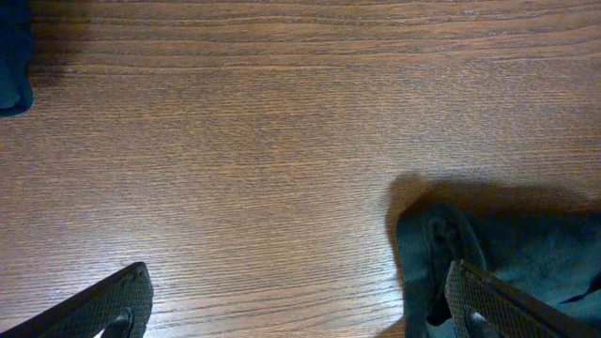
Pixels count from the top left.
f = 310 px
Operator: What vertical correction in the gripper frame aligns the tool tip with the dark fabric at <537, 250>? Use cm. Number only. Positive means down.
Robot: +5.7
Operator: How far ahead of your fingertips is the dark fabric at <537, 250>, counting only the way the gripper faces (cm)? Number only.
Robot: 7.8
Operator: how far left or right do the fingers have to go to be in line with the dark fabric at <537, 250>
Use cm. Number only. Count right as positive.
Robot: +14.9
